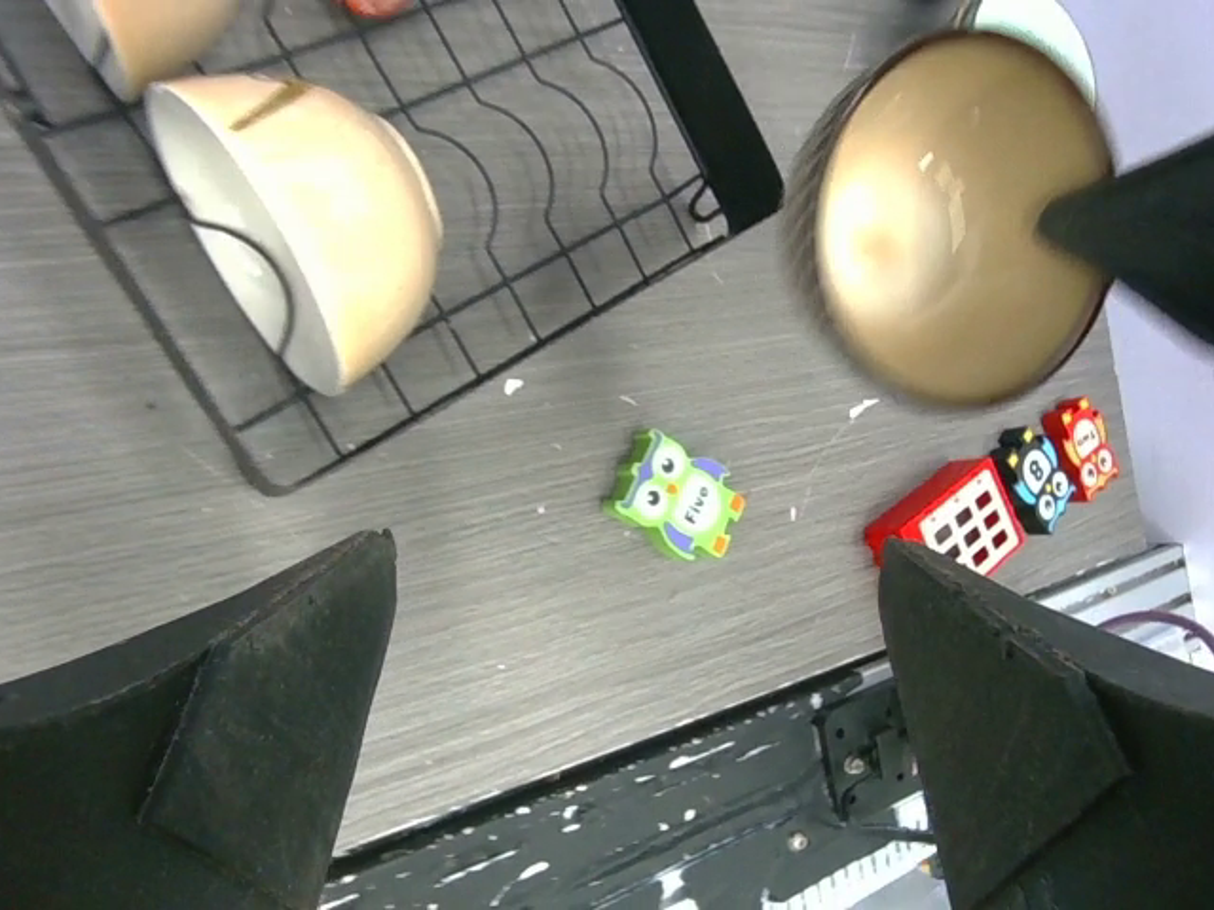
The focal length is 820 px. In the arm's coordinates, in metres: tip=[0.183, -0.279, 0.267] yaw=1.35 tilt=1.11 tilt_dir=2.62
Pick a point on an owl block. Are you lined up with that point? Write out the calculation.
Owl block: pixel (674, 501)
Going straight down, the gripper lands at: (348, 572)
Offset right in the image ≈ 0.154 m
Offset up in the image ≈ 0.038 m
Image right, in the arm's axes = (cos(yaw), sin(yaw)) = (cos(1.35), sin(1.35)) = (0.219, 0.976)
Image up, in the arm's axes = (-sin(yaw), cos(yaw)) = (-0.976, 0.219)
Move = offset right × image right + offset up × image up = 0.154 × (0.219, 0.976) + 0.038 × (-0.976, 0.219) = (-0.003, 0.159) m
New position = tip + move = (0.183, -0.279) + (-0.003, 0.159) = (0.180, -0.120) m
Length of the move = √((-0.003)² + 0.159²) = 0.159 m
Lined up (within 0.02 m)? 0.159 ≥ 0.02, so no
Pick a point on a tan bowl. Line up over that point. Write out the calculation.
Tan bowl: pixel (294, 171)
Going straight down, the gripper lands at: (348, 572)
Offset right in the image ≈ -0.048 m
Offset up in the image ≈ 0.119 m
Image right, in the arm's axes = (cos(yaw), sin(yaw)) = (cos(1.35), sin(1.35)) = (0.219, 0.976)
Image up, in the arm's axes = (-sin(yaw), cos(yaw)) = (-0.976, 0.219)
Move = offset right × image right + offset up × image up = -0.048 × (0.219, 0.976) + 0.119 × (-0.976, 0.219) = (-0.127, -0.021) m
New position = tip + move = (0.183, -0.279) + (-0.127, -0.021) = (0.056, -0.300) m
Length of the move = √((-0.127)² + (-0.021)²) = 0.129 m
Lined up already (within 0.02 m)? 0.129 ≥ 0.02, so no
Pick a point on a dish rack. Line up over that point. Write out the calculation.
Dish rack: pixel (568, 109)
Going straight down, the gripper lands at: (348, 572)
Offset right in the image ≈ 0.089 m
Offset up in the image ≈ 0.237 m
Image right, in the arm's axes = (cos(yaw), sin(yaw)) = (cos(1.35), sin(1.35)) = (0.219, 0.976)
Image up, in the arm's axes = (-sin(yaw), cos(yaw)) = (-0.976, 0.219)
Move = offset right × image right + offset up × image up = 0.089 × (0.219, 0.976) + 0.237 × (-0.976, 0.219) = (-0.212, 0.139) m
New position = tip + move = (0.183, -0.279) + (-0.212, 0.139) = (-0.029, -0.140) m
Length of the move = √((-0.212)² + 0.139²) = 0.254 m
Lined up already (within 0.02 m)? 0.254 ≥ 0.02, so no
